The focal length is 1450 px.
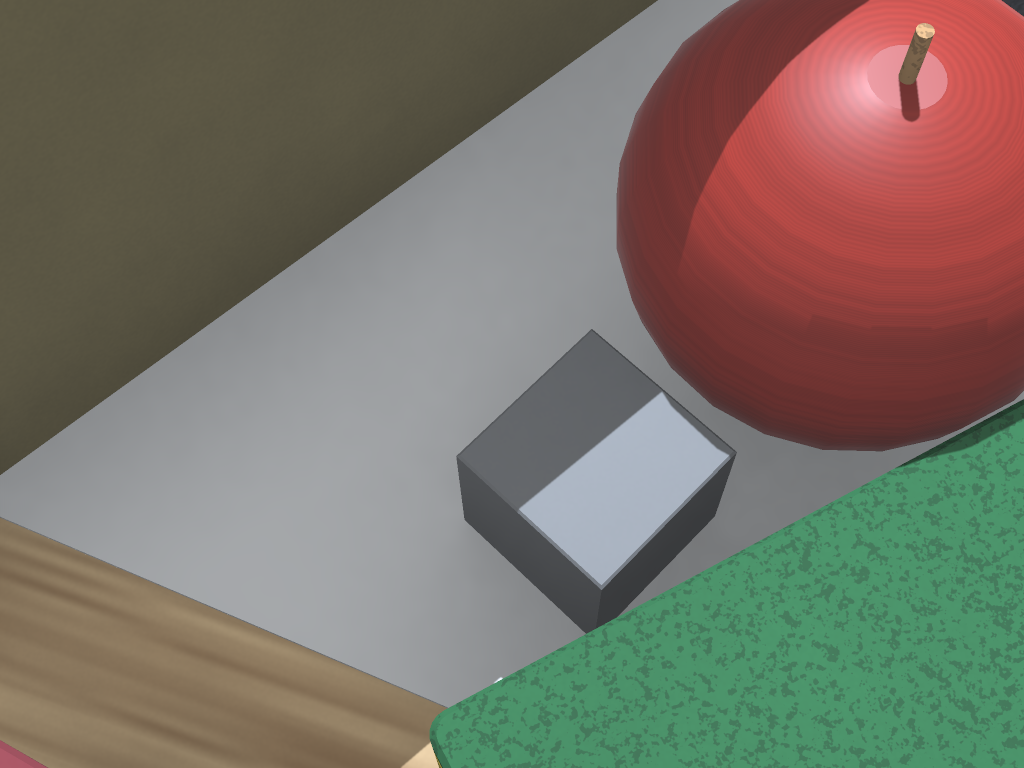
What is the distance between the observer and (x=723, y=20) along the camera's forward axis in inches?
8.71

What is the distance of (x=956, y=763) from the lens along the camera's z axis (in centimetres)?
19.7

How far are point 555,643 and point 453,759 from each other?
47 mm

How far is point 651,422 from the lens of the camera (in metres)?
0.225

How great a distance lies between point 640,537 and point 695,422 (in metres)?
0.021

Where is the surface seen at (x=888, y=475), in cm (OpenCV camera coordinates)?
(5.6, 1.4, 21.4)

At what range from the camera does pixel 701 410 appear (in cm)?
25.9

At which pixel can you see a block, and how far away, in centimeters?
(593,481), 22.1 centimeters

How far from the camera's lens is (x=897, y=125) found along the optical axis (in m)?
0.199

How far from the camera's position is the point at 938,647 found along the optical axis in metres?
0.203

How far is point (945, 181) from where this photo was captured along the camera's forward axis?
19.7cm

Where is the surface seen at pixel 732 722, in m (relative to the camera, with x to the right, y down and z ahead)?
(0.030, 0.047, 0.199)

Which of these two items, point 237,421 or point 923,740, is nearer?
point 923,740

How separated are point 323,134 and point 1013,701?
14.2cm

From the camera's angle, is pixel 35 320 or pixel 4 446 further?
pixel 4 446

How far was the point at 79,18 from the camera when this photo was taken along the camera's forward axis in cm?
18.9

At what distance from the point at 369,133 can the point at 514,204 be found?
0.034 m
